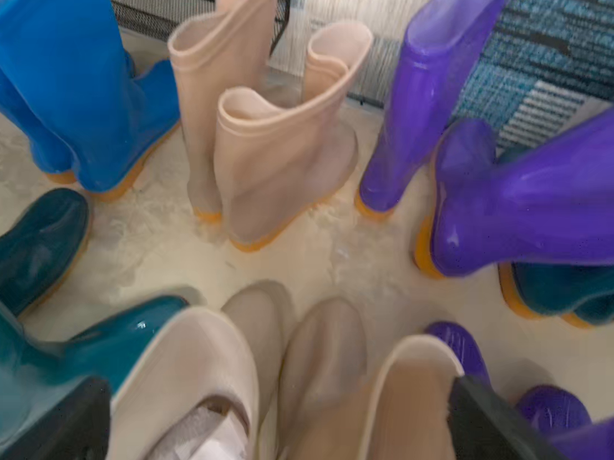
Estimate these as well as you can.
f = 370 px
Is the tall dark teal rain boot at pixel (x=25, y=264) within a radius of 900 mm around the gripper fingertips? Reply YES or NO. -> YES
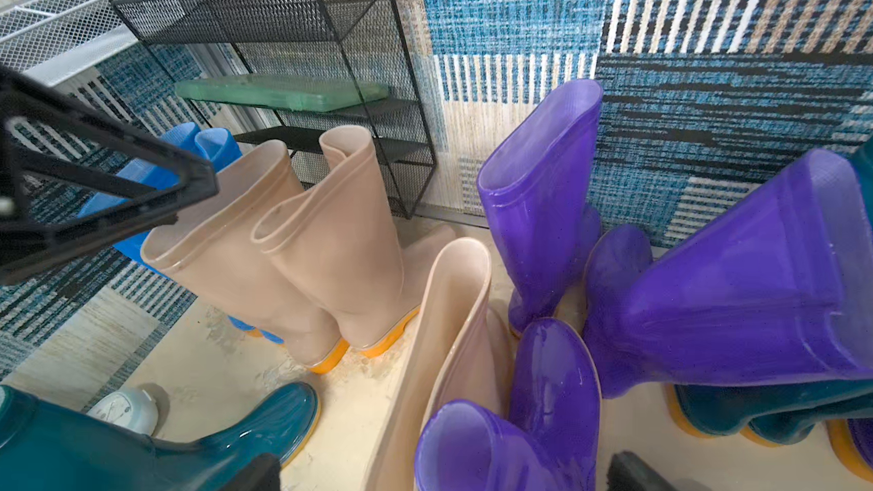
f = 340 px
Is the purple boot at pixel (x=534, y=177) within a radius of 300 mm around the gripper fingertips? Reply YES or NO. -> YES
